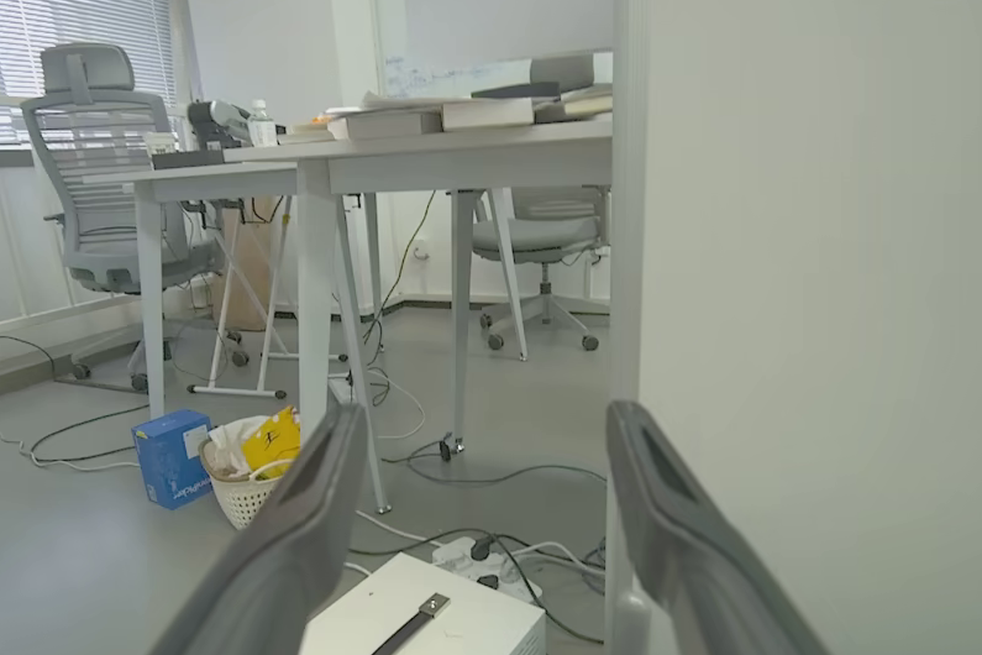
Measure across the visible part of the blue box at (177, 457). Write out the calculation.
True size ≈ 21.7 cm
Edges: (166, 414), (189, 500)
Size in pixels = √((189 - 166)² + (500 - 414)²) = 89 px
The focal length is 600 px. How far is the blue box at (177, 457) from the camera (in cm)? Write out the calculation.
Depth = focal length · true size / size in pixels = 600 · 21.7 / 89 = 146.3 cm
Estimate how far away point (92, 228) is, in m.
2.164
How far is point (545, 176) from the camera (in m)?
0.691
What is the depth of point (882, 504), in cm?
52.2
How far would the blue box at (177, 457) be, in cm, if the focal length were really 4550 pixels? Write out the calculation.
Depth = focal length · true size / size in pixels = 4550 · 21.7 / 89 = 1109.4 cm
